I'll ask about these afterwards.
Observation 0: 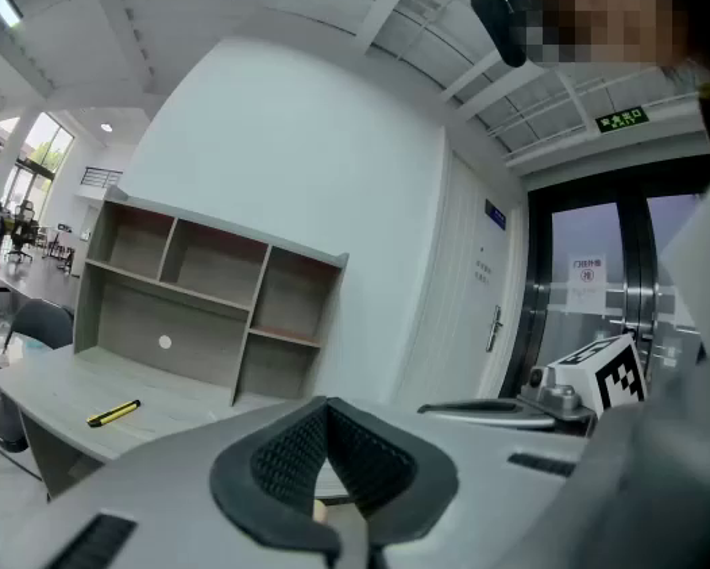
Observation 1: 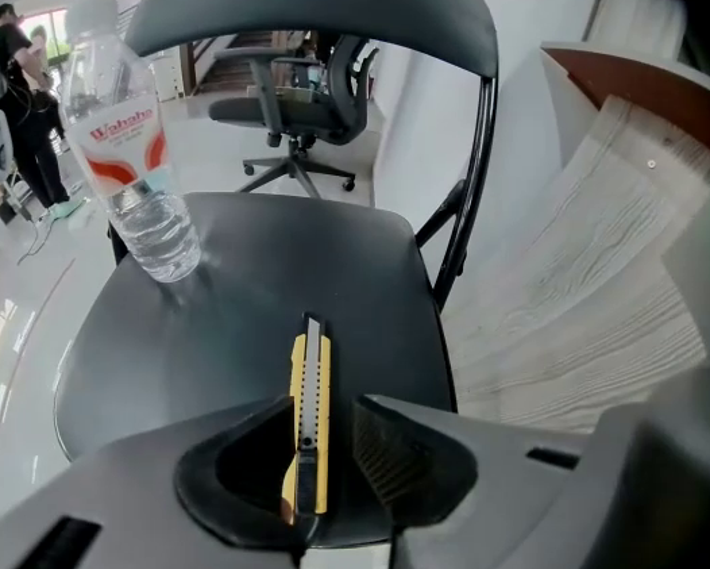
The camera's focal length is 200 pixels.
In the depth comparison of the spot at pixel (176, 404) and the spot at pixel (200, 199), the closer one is the spot at pixel (176, 404).
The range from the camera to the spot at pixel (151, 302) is 13.2 centimeters.
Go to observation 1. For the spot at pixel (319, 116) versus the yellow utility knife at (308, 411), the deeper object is the spot at pixel (319, 116).
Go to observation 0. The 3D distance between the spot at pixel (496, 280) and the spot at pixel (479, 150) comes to 101.4 centimeters.
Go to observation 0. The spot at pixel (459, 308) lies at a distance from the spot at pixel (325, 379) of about 90.0 centimeters.
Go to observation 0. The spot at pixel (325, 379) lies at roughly 81.1 centimeters from the camera.
